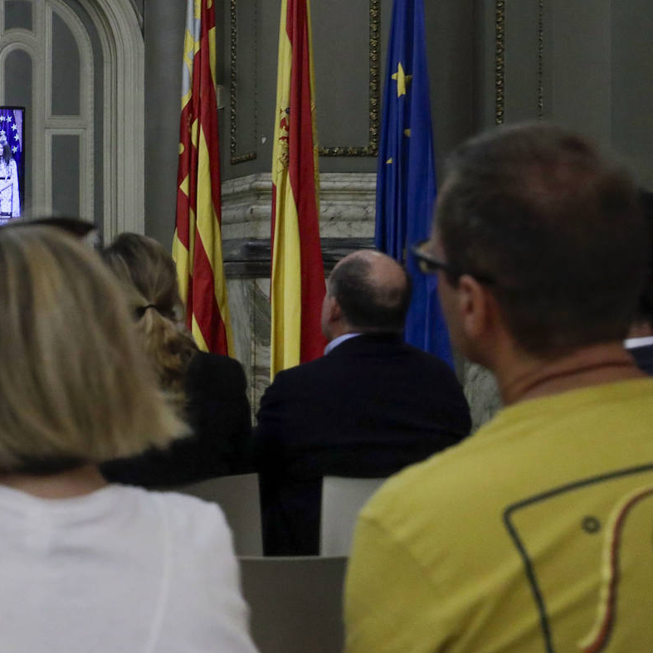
How far into the scene is the man in dark suit jacket at x=352, y=403, counting from the camera in metres? Round it. Approx. 3.7m.
